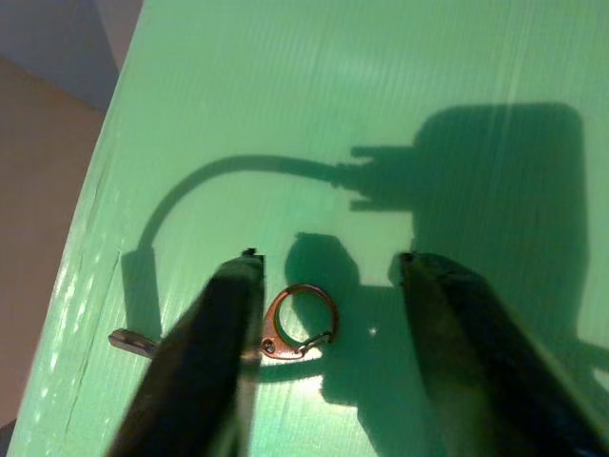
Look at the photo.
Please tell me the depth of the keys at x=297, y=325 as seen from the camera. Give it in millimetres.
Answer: 129 millimetres
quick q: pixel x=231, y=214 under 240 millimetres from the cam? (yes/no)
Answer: yes
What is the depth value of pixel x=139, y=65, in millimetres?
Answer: 154 millimetres
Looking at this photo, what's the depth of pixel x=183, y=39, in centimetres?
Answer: 15.1 centimetres
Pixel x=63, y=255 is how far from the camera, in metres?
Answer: 0.150 metres
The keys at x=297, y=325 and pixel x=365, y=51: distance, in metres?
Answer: 0.097 metres
